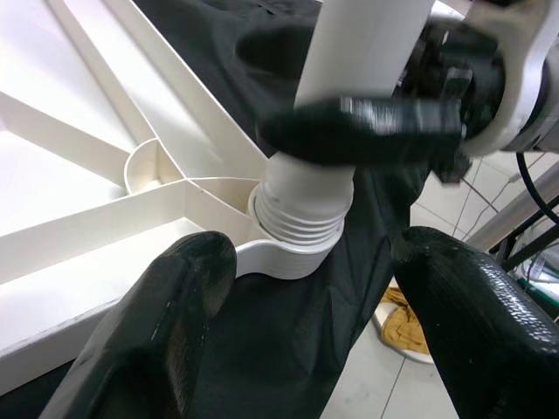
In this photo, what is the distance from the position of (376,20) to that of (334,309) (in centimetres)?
18.3

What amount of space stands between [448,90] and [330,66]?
0.146 feet

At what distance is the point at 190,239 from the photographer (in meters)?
0.09

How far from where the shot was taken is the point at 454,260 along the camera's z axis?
0.07m

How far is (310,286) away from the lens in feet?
0.80

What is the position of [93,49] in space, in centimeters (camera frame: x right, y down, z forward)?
(-15.9, -13.4, 29.5)

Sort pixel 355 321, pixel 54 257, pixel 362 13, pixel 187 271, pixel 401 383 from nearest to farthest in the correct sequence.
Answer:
1. pixel 187 271
2. pixel 362 13
3. pixel 54 257
4. pixel 355 321
5. pixel 401 383

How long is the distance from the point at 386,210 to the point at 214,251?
0.26m

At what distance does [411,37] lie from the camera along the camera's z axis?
0.12 meters

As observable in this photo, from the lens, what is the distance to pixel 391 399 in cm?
86.5

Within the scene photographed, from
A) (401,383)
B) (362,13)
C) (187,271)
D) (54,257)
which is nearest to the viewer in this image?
(187,271)

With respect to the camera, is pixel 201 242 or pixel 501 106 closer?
pixel 201 242

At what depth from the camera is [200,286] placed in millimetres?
75

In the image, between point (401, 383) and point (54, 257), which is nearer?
point (54, 257)

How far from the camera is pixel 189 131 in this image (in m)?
0.29

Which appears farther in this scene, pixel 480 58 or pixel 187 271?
pixel 480 58

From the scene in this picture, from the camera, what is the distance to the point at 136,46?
0.34 metres

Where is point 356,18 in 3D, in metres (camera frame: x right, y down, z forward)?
(0.025, -0.064, 0.119)

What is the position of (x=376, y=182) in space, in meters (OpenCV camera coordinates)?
(0.086, -0.025, 0.328)

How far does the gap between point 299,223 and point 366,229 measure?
4.91 inches

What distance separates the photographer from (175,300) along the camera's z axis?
6.5cm

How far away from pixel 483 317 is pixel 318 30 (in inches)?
4.41
